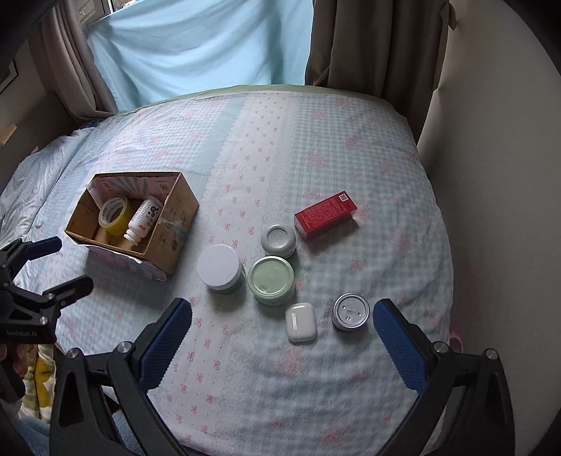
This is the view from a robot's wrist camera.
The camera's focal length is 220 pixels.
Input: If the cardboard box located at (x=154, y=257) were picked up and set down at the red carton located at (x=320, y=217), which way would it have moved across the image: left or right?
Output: right
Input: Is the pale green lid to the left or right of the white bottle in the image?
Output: right
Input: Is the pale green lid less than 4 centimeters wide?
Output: no
